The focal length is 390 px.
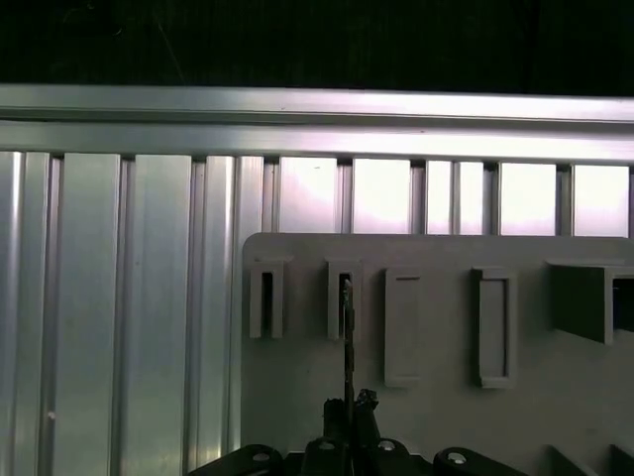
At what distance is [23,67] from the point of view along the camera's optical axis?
3.180ft

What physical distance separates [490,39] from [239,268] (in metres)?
1.025

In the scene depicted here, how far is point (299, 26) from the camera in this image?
0.962 m

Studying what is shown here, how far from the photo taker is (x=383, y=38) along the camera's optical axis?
959mm

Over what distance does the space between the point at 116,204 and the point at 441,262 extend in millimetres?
176

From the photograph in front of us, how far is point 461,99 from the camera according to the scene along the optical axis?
0.688ft

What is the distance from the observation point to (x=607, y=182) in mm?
210

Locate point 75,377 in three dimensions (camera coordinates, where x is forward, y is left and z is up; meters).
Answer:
(0.210, 0.130, -0.072)

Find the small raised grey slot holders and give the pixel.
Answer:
[334,301]

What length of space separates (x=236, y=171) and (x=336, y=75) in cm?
83.7

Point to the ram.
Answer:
(349,338)

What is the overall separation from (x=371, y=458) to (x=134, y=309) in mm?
153

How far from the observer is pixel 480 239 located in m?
0.204

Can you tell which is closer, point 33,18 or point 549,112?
point 549,112

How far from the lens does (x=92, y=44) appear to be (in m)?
0.967

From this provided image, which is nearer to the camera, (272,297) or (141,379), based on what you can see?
(272,297)

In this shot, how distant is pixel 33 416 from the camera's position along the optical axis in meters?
0.211

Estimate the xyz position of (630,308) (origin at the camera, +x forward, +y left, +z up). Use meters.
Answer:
(0.191, -0.155, -0.032)

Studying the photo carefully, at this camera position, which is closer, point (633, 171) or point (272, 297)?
point (272, 297)
